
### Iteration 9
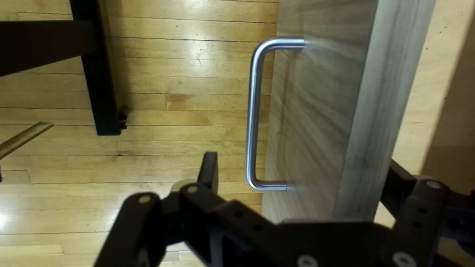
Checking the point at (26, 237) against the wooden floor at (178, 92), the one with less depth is the wooden floor at (178, 92).

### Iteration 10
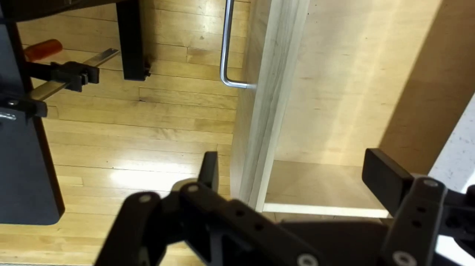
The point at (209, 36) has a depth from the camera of 103.2 cm.

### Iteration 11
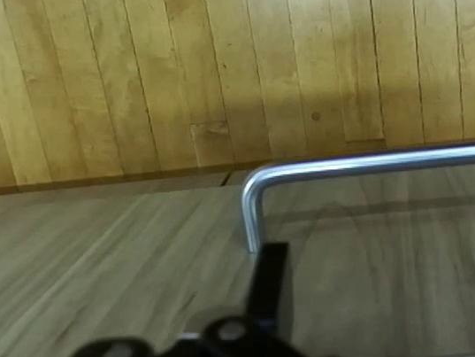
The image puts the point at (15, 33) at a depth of 105.8 cm.
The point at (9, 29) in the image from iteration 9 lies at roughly 47.1 cm from the camera.
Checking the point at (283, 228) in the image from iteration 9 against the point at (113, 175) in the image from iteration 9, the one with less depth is the point at (283, 228) in the image from iteration 9.
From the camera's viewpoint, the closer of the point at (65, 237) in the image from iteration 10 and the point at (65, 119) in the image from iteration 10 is the point at (65, 119) in the image from iteration 10.
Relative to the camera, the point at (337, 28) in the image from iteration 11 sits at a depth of 92.0 cm.
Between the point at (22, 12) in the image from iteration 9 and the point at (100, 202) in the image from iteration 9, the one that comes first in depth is the point at (22, 12) in the image from iteration 9.
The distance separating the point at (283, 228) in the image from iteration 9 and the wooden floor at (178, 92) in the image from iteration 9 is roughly 93.0 cm.
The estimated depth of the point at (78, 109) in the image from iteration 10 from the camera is 114.3 cm.
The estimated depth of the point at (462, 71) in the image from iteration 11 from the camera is 88.2 cm.
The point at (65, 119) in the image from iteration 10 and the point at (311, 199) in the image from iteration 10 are 117.3 cm apart.
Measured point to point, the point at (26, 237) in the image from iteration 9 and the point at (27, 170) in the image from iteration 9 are 32.5 cm apart.
